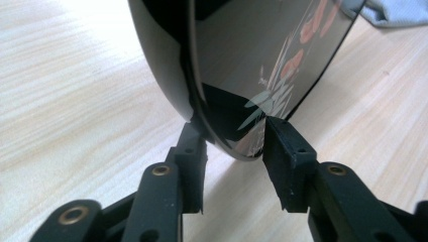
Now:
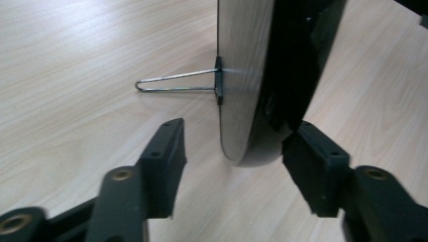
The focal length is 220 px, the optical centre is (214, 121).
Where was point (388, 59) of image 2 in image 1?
out of view
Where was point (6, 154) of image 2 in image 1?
[124, 89]
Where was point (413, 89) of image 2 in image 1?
out of view
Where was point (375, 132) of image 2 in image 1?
out of view
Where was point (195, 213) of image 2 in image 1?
hidden
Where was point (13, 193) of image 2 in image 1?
[134, 120]
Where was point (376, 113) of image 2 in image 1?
out of view
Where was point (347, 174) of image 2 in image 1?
on the gripper
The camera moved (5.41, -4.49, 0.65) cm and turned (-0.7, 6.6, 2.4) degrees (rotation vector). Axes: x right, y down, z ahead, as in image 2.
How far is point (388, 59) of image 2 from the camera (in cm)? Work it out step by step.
In image 1: out of view, so can't triangulate
Estimated depth ≈ 30.9 cm
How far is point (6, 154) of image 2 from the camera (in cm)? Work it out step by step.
In image 1: (124, 89)
Lens distortion: small
Without the rotation = (124, 89) rotated by (0.7, -6.6, -2.4) degrees = (91, 89)
Shift in x = 91 - 6 = 85 px
Pixels from centre = 91 - 214 = -123 px
Depth = (focal length · move right - pixels from centre · move ahead) / shift = (220 · 5.41 - (-123) · 0.65) / 85 = (1190.2 - (-79.95)) / 85 = 1270.15 / 85 = 14.9 cm
